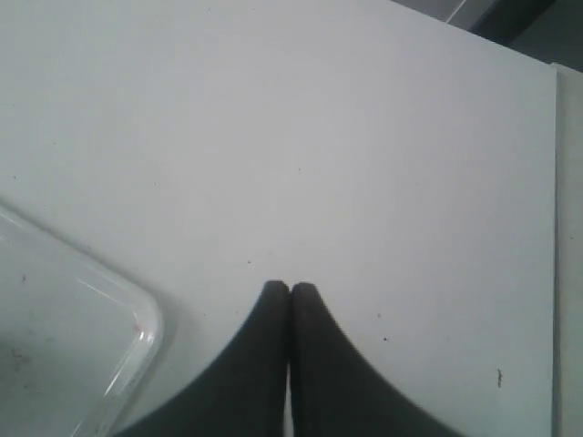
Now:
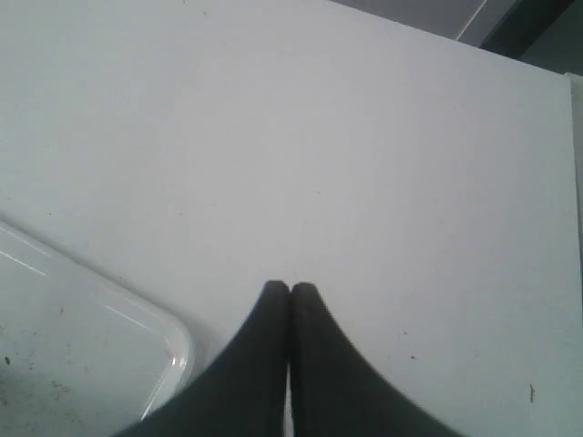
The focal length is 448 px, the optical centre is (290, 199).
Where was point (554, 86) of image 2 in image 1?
[542, 74]
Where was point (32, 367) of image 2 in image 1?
out of view
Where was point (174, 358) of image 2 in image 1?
[142, 332]
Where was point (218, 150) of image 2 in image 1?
[197, 120]
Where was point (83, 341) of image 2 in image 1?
[46, 312]
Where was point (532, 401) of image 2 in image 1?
[499, 386]
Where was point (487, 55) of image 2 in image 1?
[479, 41]
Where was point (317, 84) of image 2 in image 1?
[304, 57]
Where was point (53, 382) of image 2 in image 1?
[13, 353]
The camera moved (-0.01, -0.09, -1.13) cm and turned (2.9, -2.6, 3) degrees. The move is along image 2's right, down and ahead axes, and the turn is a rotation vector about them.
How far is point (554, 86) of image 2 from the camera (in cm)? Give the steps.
Same point in image 1: (542, 74)
Lens distortion: small
With the camera's turn undone = (542, 74) rotated by (-2.9, 2.6, -3) degrees = (559, 81)
Parallax in x = 559 − 554 = 5 px, too small to triangulate
Estimated depth ≈ 51.5 cm
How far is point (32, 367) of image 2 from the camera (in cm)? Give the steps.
Same point in image 1: out of view, so can't triangulate
Estimated depth ≈ 32.1 cm
